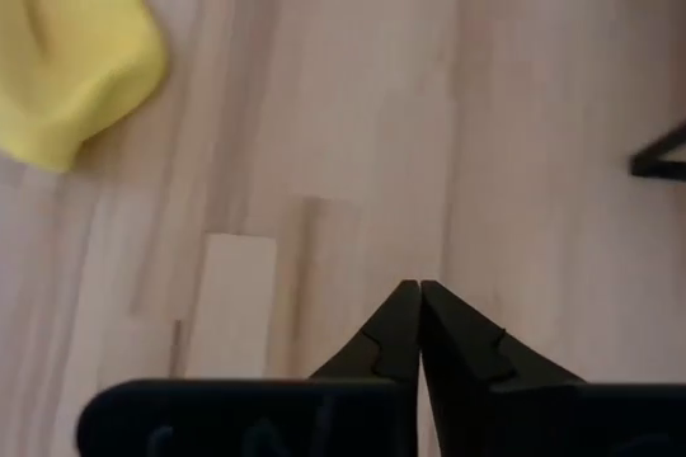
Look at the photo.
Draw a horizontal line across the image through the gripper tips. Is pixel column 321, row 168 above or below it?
Pixel column 321, row 168 appears above the gripper tips in the image.
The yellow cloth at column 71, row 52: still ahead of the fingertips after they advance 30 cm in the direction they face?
No.
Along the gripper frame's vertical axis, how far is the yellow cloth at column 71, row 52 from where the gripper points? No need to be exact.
It's 7 cm up.
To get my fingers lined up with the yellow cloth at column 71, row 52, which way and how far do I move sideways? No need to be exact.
Probably 19 cm to the left.
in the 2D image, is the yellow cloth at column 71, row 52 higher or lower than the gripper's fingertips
The yellow cloth at column 71, row 52 is higher in the 2D image.
